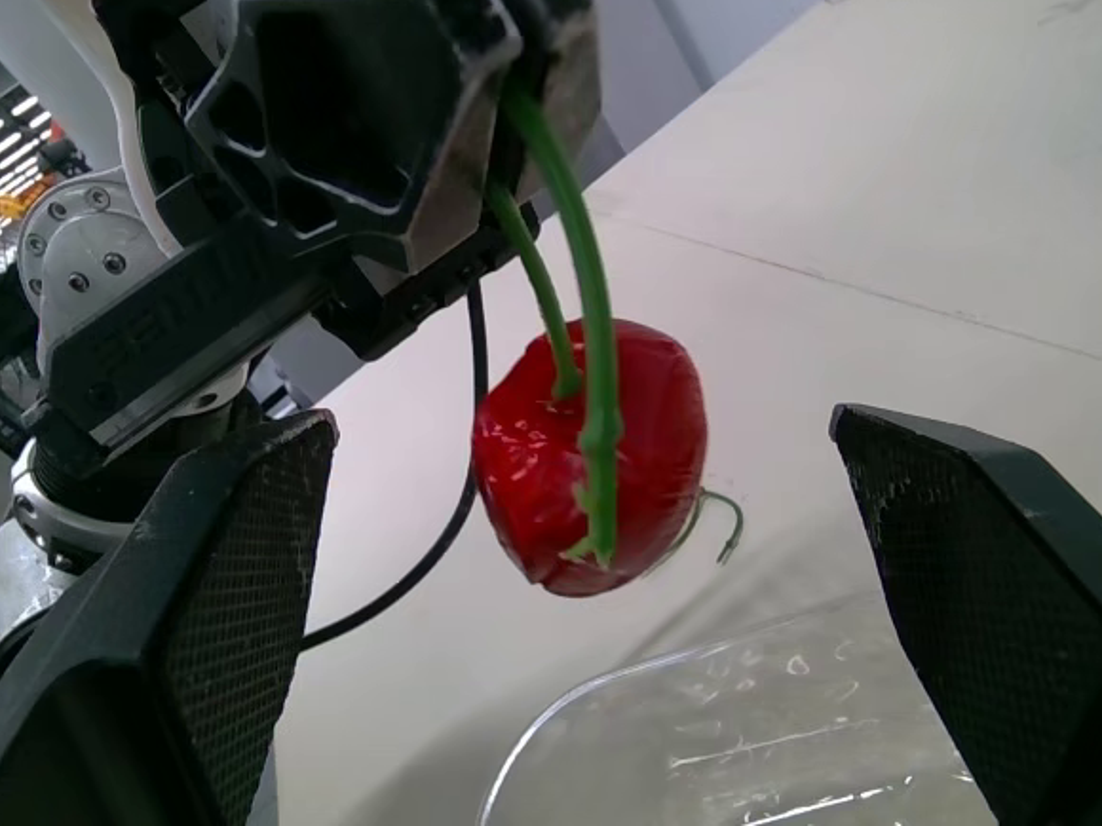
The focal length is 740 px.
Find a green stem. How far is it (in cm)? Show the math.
Position in the image: (569, 380)
Opposite edges: (501, 185), (572, 395)
Size in the image = sqrt((572 - 501)^2 + (395 - 185)^2) = 222 px
True size: about 2.5 cm
Depth = focal length * true size / size in the image = 740 * 2.5 / 222 = 8.3 cm
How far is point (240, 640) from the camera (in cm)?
6.9
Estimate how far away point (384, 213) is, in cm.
7.5
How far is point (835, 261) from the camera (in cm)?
42.5
